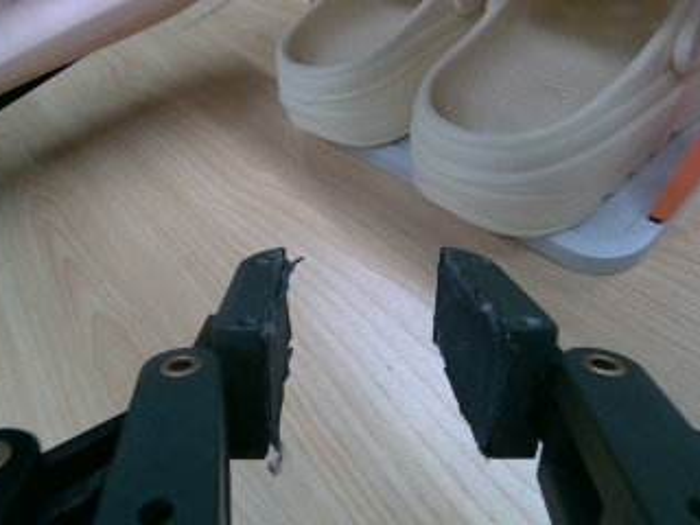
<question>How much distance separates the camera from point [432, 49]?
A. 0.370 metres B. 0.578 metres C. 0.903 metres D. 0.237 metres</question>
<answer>D</answer>
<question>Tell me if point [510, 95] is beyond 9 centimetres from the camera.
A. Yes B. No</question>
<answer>A</answer>
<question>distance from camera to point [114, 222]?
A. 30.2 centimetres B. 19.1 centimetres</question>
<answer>A</answer>
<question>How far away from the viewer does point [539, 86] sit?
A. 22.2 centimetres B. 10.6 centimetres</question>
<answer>A</answer>
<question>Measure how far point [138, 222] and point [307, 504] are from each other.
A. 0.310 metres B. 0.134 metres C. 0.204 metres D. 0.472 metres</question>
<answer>C</answer>
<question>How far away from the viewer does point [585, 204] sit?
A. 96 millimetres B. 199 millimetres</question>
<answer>B</answer>
